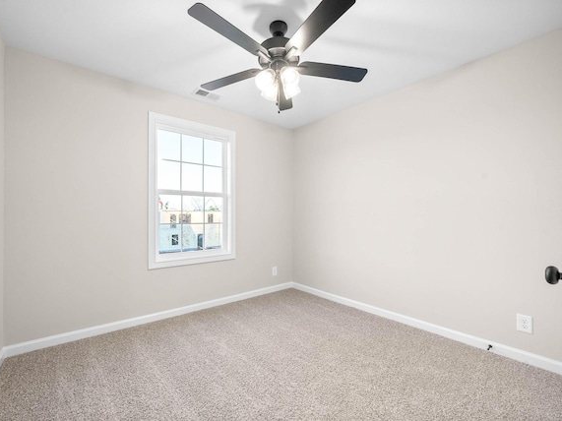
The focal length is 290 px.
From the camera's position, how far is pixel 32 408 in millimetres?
1671

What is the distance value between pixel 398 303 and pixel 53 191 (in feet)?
11.2

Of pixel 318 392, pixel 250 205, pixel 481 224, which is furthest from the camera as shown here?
pixel 250 205

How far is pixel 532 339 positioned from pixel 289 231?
9.28ft

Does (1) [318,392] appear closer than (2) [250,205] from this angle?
Yes

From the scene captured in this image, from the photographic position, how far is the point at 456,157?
259 cm

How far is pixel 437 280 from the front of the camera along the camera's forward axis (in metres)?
2.72

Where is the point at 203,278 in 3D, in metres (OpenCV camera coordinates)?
(-0.92, 0.81, 3.38)

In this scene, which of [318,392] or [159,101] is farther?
[159,101]

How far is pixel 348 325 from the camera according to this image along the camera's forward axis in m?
2.93

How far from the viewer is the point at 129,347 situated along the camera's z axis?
2418mm

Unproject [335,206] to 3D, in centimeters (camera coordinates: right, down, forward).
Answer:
(69, -6, 369)

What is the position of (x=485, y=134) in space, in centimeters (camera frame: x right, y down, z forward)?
(170, -63, 241)

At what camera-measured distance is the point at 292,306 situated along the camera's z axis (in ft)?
11.4

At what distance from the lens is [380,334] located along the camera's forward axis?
8.84ft

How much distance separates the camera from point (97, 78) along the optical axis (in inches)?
105

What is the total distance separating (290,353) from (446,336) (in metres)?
1.45

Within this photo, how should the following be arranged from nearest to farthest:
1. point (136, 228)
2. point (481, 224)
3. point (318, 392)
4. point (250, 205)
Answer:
point (318, 392) → point (481, 224) → point (136, 228) → point (250, 205)

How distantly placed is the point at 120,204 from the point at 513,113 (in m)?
3.50

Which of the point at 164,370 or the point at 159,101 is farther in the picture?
the point at 159,101

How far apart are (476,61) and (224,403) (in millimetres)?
3227

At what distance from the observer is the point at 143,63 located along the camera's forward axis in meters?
2.53

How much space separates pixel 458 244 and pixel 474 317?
0.62 metres
